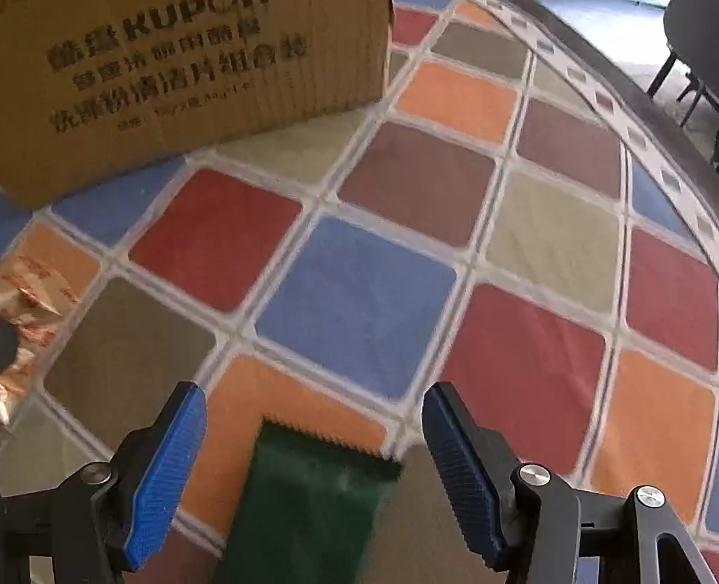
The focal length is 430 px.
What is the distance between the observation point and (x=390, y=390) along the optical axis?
16.1 centimetres

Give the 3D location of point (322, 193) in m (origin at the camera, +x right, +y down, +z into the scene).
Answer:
(-0.018, -0.047, 0.204)

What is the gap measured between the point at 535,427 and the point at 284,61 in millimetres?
198

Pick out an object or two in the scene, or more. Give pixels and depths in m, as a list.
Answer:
- dark green snack packet [304,540]: 0.125 m

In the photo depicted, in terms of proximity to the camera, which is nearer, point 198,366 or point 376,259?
point 198,366

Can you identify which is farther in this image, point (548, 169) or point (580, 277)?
point (548, 169)

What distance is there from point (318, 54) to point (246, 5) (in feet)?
0.16

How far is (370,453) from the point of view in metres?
0.14

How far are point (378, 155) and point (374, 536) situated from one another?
0.18 m

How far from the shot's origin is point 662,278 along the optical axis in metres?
0.18

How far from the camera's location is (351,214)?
199 millimetres

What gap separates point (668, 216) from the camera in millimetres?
204

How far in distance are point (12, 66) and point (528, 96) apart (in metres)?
0.29

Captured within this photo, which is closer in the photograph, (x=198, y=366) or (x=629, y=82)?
(x=198, y=366)

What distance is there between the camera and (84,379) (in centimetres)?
15.7

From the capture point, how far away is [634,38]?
1719 millimetres

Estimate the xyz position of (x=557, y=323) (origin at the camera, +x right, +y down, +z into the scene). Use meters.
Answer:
(0.087, 0.014, 0.174)

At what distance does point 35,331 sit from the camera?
12.3cm
